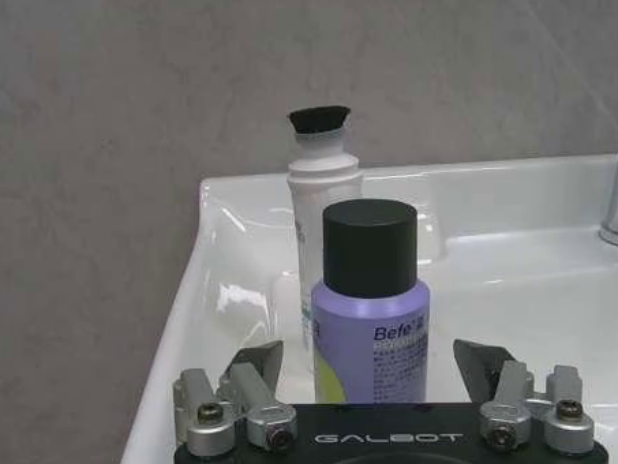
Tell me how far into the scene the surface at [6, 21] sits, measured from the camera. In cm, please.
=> The surface at [6, 21] appears at a camera distance of 45.1 centimetres.
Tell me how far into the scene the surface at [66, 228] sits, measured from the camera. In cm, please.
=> The surface at [66, 228] appears at a camera distance of 50.9 centimetres.
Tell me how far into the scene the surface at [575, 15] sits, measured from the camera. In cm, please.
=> The surface at [575, 15] appears at a camera distance of 49.0 centimetres.
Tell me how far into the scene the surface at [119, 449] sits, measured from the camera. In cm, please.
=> The surface at [119, 449] appears at a camera distance of 58.8 centimetres.
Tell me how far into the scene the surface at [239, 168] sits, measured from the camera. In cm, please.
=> The surface at [239, 168] appears at a camera distance of 50.6 centimetres.
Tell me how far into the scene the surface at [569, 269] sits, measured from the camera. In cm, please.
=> The surface at [569, 269] appears at a camera distance of 44.7 centimetres.
